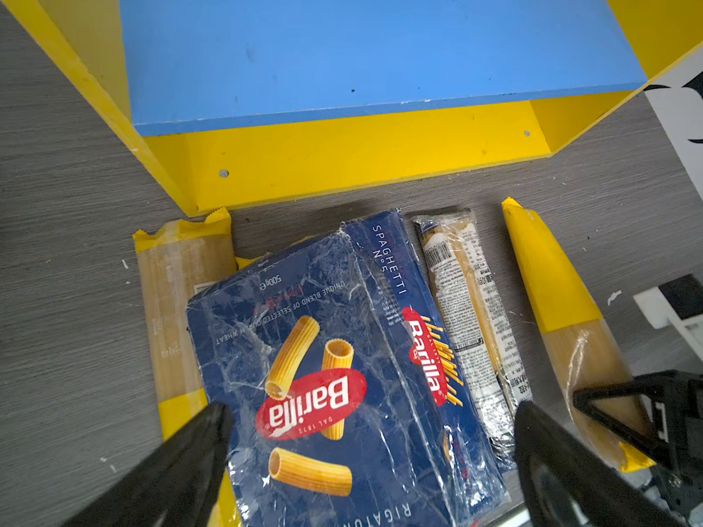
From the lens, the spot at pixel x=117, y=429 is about 0.275 metres away.
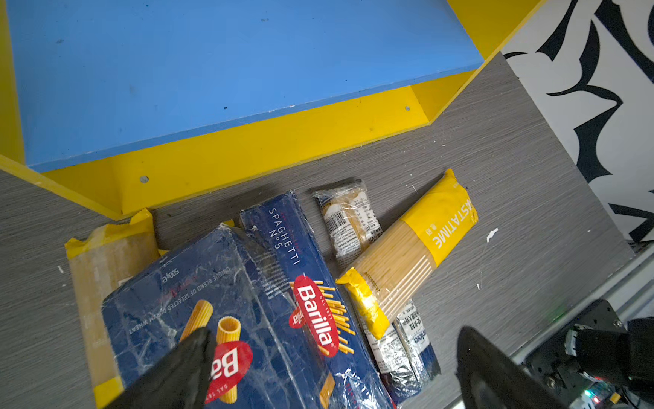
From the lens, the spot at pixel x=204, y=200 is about 0.351 metres away.
